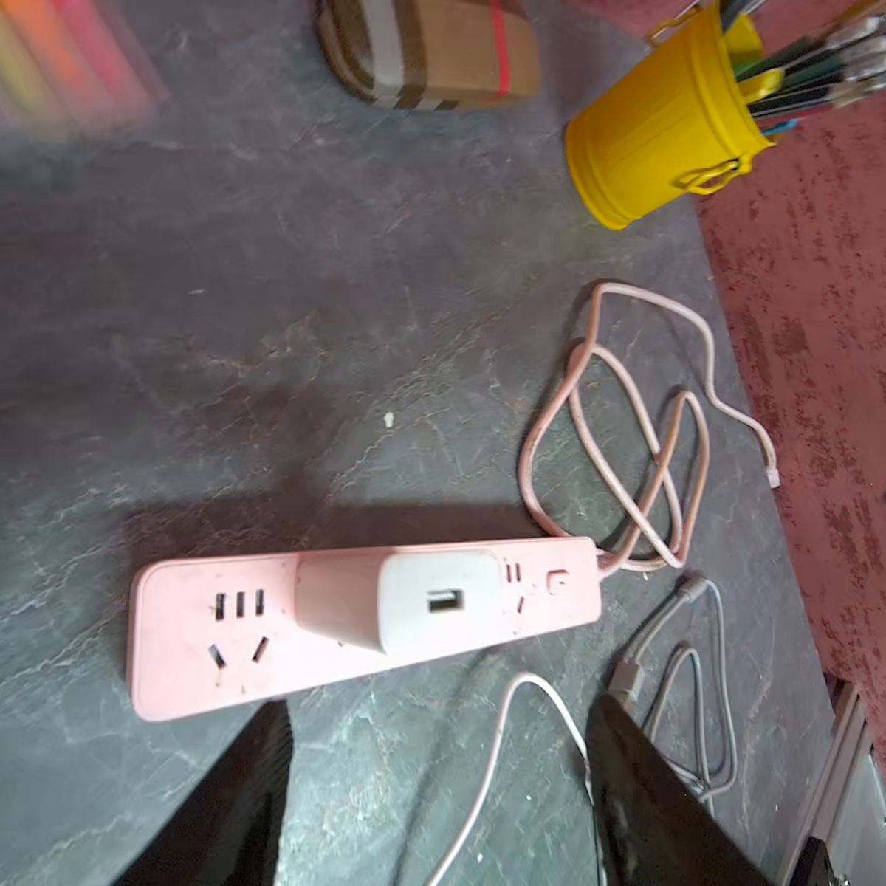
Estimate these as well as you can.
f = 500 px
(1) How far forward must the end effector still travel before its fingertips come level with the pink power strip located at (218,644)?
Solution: Approximately 5.3cm.
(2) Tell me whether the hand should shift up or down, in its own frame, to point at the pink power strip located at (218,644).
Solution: Down.
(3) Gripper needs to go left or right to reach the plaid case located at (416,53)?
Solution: Left.
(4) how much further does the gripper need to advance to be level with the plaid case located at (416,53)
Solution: Approximately 25.1cm.
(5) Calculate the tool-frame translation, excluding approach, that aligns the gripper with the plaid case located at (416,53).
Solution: Left: 1.1cm and up: 13.9cm.
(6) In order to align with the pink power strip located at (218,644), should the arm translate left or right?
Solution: Left.
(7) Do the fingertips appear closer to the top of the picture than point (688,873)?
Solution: Yes.
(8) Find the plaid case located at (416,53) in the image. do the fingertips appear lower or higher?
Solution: Lower.
